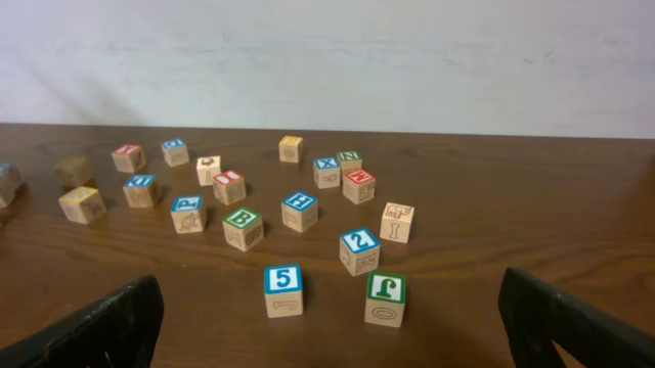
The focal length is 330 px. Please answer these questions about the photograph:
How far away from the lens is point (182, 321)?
27.5cm

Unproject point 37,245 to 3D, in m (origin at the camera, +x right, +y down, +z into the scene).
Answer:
(-0.309, 0.068, 0.354)

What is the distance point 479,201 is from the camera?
1.383 ft

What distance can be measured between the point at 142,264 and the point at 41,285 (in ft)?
0.286

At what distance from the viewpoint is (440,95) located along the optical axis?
0.567 meters

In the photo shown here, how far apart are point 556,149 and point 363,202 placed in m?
0.367

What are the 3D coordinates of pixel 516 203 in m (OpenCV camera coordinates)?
(0.243, 0.027, 0.417)

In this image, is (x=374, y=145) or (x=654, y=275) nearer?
(x=654, y=275)

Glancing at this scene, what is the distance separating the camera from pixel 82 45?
571mm

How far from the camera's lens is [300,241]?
1.181 ft

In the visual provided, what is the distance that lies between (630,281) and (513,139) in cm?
32.5

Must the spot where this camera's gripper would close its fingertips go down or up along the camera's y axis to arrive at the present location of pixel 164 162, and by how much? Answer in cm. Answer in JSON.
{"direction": "up", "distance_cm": 6.7}

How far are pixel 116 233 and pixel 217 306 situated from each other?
171 millimetres

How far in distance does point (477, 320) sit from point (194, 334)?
0.232m

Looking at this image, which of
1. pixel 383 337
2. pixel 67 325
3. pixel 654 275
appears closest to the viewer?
pixel 67 325

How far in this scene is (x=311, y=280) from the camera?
31.3cm

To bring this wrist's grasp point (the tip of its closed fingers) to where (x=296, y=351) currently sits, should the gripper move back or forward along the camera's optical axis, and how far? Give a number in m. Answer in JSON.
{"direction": "forward", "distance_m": 0.159}

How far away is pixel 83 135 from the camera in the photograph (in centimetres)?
60.3

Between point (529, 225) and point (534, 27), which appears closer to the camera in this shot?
point (529, 225)

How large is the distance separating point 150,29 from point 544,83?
2.160 ft

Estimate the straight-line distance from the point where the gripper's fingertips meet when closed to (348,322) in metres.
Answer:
0.198

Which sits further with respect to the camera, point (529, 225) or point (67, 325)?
point (529, 225)

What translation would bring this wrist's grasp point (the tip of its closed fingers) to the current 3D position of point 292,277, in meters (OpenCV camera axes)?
(-0.026, 0.045, 0.182)

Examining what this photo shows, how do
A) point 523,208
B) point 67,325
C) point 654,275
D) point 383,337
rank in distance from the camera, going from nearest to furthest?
point 67,325 → point 383,337 → point 654,275 → point 523,208

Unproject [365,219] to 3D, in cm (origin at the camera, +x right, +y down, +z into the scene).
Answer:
(4.9, 4.3, 39.1)

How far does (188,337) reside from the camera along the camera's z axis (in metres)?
0.263

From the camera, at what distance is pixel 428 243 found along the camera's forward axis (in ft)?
1.168
